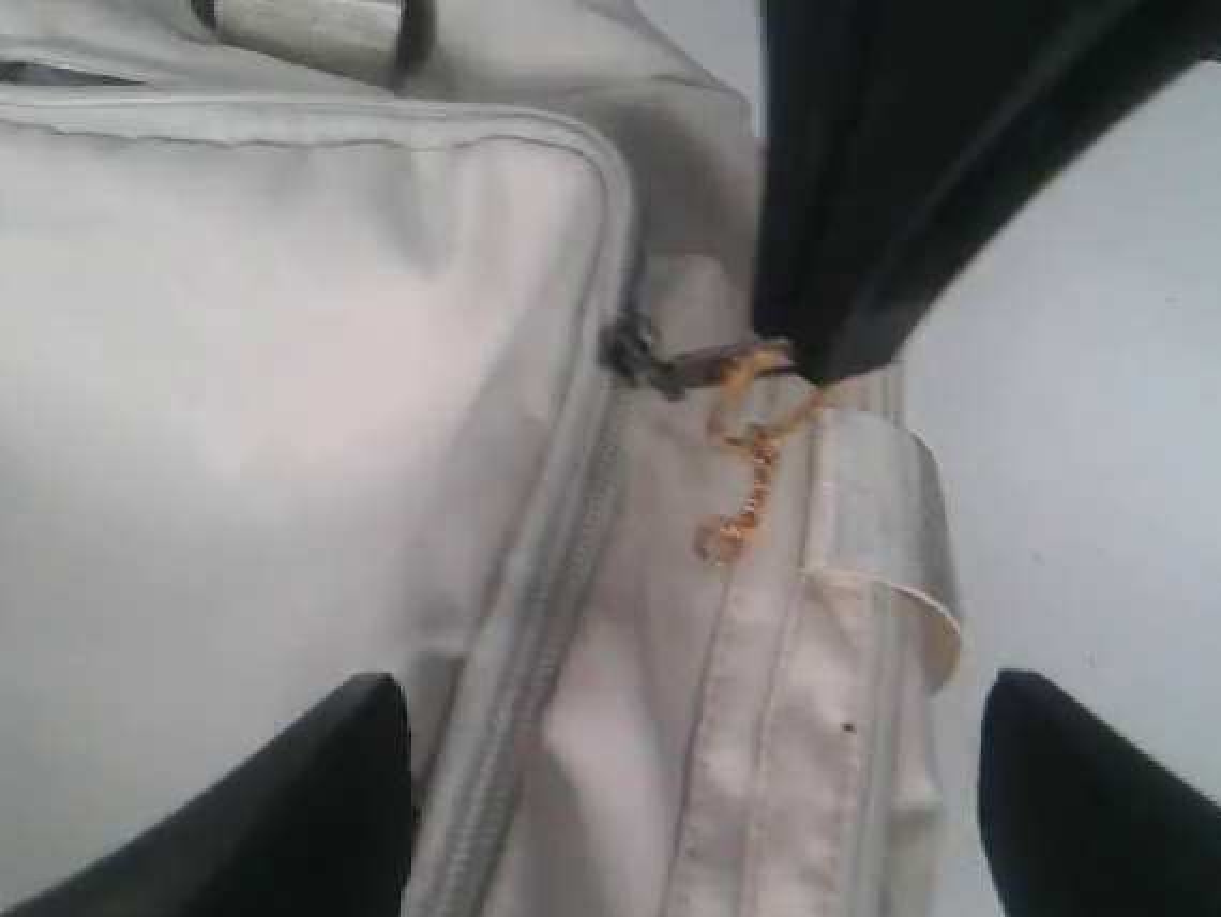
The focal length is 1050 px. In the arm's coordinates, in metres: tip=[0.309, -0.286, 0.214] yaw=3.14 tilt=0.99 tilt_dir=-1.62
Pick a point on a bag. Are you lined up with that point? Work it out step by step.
Bag: at (345, 341)
Where the gripper would land, going straight down: (665, 893)
Offset right in the picture ≈ -0.071 m
Offset up in the picture ≈ 0.116 m
Picture right, in the arm's axes = (cos(yaw), sin(yaw)) = (cos(3.14), sin(3.14)) = (-1.000, 0.002)
Picture up, in the arm's axes = (-sin(yaw), cos(yaw)) = (-0.002, -1.000)
Move = offset right × picture right + offset up × picture up = -0.071 × (-1.000, 0.002) + 0.116 × (-0.002, -1.000) = (0.071, -0.116) m
Goal = tip + move = (0.309, -0.286) + (0.071, -0.116) = (0.380, -0.402) m
Distance to move = √(0.071² + (-0.116)²) = 0.136 m
Lined up (within 0.02 m)? 0.136 ≥ 0.02, so no
